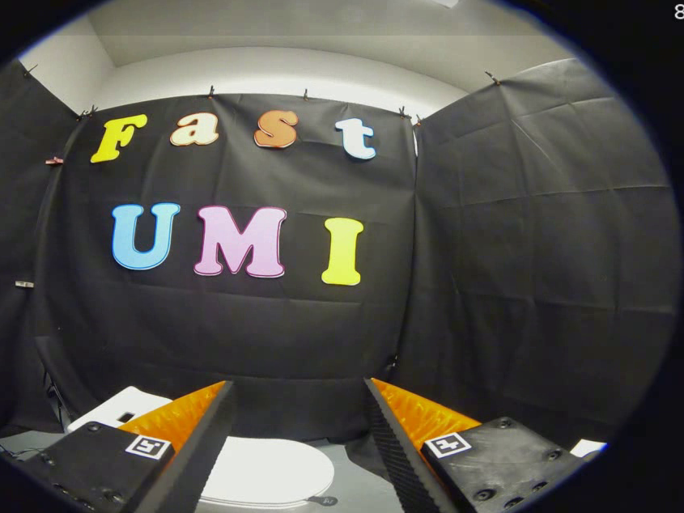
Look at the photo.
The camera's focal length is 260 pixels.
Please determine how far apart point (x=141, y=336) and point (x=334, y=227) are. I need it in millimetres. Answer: Close to 1013mm.
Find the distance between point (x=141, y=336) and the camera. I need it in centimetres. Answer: Maybe 81.9cm.
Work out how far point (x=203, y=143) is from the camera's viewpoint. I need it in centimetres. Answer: 96.9cm.
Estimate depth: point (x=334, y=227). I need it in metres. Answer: It's about 1.093m away.
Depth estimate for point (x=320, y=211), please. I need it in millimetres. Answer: Looks like 1086mm.
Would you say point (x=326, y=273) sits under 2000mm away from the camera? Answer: yes
